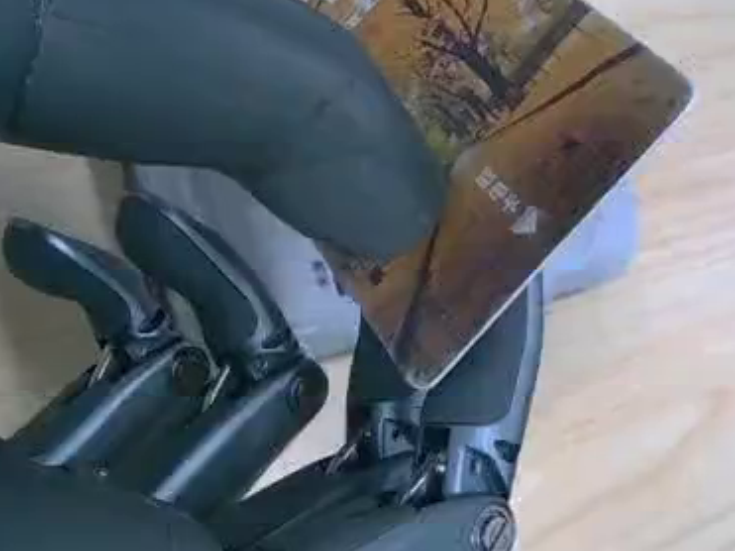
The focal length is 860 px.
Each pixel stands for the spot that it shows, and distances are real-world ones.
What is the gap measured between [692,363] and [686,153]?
0.07m

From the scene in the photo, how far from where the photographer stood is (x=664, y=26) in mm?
268

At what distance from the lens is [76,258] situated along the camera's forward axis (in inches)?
6.21

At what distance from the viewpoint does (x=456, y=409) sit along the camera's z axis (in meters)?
0.13

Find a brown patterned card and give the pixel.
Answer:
(484, 117)

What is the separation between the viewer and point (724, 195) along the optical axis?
26.6cm

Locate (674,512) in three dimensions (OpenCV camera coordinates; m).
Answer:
(0.089, 0.068, 0.236)

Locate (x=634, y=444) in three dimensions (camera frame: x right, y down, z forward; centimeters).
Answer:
(7.6, 4.8, 23.5)

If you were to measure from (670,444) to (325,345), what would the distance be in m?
0.11

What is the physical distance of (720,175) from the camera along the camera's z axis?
26.6 centimetres

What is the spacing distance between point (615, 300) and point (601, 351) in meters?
0.02

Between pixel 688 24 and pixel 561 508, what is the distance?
0.16 m

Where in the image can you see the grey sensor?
(581,254)

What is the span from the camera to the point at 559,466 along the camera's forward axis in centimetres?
22.5

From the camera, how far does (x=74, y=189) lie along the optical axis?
193 millimetres

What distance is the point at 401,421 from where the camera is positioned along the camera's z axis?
129mm
